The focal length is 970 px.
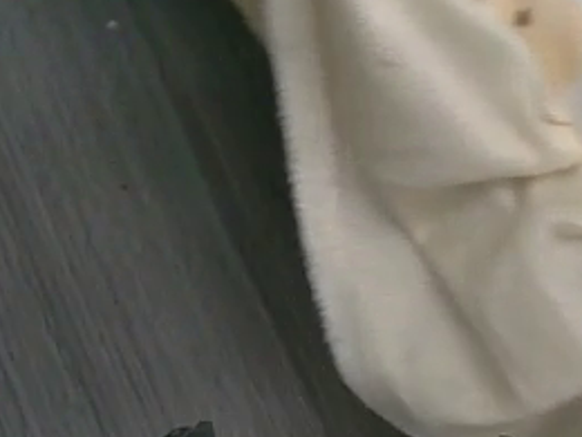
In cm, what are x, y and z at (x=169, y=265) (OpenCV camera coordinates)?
(-3.7, 1.5, 30.6)

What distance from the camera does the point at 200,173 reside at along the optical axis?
0.326 meters

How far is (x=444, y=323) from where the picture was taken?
0.695ft

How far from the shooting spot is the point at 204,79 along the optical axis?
1.127ft

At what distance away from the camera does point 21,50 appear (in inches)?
12.77

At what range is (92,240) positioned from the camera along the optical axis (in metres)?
0.301

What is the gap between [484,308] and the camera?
7.92 inches

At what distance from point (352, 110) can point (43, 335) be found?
12.3cm

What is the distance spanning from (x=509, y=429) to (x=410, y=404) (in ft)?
0.074

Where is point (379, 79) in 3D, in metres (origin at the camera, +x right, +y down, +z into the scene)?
(0.019, -0.028, 0.204)

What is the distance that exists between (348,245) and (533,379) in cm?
5.1

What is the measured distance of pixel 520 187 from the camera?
0.200m

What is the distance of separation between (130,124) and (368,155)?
13.3cm

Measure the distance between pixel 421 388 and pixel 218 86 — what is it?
0.166m

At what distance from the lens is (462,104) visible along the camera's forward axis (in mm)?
199

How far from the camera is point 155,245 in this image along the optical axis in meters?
0.308

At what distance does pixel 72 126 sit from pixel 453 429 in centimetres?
16.9

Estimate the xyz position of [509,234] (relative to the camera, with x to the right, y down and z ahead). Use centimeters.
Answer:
(4.6, 0.3, 20.0)
